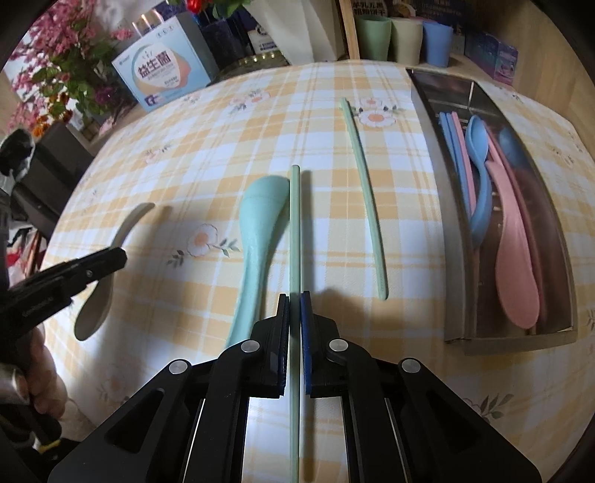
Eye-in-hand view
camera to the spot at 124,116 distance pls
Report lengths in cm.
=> 66.1
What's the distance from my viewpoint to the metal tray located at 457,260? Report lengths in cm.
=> 9.4
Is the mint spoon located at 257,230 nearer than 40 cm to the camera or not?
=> yes
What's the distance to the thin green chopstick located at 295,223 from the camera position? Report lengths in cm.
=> 15.5
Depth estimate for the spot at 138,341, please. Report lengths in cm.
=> 14.8
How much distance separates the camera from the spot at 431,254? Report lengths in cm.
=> 12.9
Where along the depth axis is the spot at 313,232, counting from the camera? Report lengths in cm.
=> 15.6
